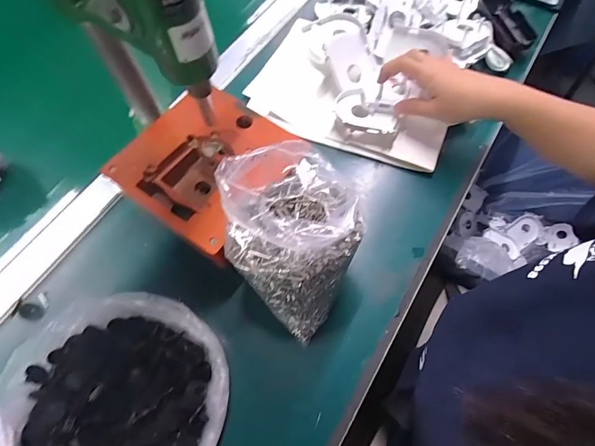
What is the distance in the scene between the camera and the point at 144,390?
31.8 cm

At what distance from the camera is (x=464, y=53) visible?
0.465 m

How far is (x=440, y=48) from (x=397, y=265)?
0.300 metres

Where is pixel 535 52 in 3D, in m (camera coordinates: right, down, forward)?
(0.341, -0.243, 0.496)

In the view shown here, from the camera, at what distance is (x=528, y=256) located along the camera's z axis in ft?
2.243

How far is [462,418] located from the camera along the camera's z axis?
0.670 feet

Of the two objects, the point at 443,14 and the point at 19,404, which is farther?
the point at 443,14

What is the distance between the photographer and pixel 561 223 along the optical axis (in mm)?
799

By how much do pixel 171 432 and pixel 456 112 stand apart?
0.431 metres

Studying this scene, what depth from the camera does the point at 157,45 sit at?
0.255 m

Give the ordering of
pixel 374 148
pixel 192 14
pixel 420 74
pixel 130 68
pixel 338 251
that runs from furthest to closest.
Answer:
pixel 374 148 > pixel 420 74 > pixel 130 68 > pixel 338 251 > pixel 192 14

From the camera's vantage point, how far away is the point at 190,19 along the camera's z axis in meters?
0.249

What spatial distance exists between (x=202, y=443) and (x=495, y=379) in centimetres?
24.7

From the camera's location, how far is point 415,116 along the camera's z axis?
1.394ft

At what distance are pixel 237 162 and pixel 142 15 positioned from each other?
10.8 cm

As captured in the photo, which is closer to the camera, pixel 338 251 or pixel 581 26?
pixel 338 251

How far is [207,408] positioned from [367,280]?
198mm

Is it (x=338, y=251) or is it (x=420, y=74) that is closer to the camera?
(x=338, y=251)

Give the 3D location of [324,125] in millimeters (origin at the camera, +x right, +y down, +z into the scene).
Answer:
(37, -126, 470)

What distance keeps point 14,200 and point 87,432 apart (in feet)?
1.056

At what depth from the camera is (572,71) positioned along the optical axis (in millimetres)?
960

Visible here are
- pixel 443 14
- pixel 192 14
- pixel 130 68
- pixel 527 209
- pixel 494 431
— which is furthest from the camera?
pixel 527 209

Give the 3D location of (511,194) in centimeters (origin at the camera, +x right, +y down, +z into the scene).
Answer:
(50.5, -6.6, 80.1)
